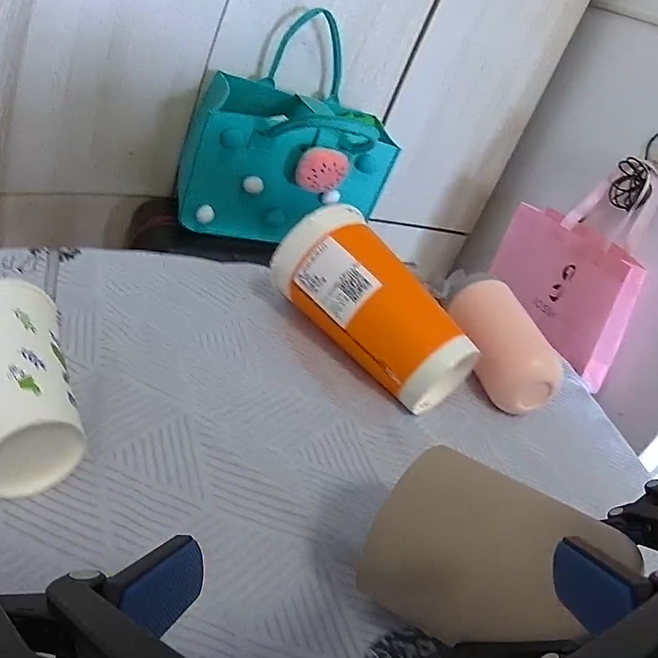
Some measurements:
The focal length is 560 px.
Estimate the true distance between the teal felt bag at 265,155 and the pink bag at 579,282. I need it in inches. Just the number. 22.8
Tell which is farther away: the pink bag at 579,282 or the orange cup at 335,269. pink bag
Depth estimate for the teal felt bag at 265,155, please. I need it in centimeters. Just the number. 68.1
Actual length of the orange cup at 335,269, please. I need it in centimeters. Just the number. 14.9
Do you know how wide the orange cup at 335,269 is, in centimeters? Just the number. 6.6
